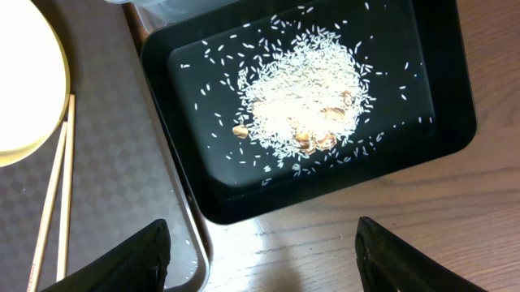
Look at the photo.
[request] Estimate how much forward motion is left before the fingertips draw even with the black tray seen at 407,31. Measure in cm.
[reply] around 21.5 centimeters
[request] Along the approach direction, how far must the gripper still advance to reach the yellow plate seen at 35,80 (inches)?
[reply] around 7.4 inches
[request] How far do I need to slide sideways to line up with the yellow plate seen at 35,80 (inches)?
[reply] left: 8.7 inches
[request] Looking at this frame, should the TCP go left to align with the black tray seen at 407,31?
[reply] no
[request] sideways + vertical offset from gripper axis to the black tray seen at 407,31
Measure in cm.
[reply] right: 14.9 centimeters and up: 6.6 centimeters
